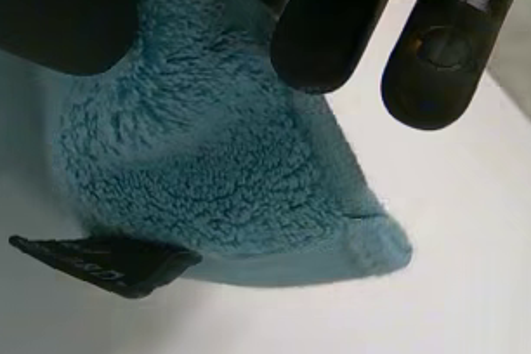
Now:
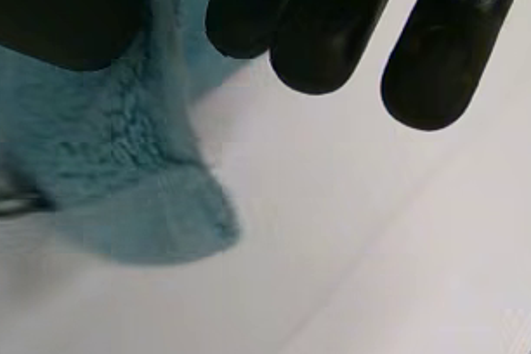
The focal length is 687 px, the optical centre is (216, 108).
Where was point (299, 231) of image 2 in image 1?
out of view
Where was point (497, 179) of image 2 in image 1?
out of view
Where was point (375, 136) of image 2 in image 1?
out of view
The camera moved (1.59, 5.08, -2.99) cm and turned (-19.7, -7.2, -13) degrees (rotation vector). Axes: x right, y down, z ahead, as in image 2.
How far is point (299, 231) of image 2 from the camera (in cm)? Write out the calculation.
Same point in image 1: out of view, so can't triangulate
Estimated depth: about 28.7 cm
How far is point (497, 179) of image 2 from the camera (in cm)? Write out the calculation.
Same point in image 1: out of view, so can't triangulate
Estimated depth: about 38.8 cm
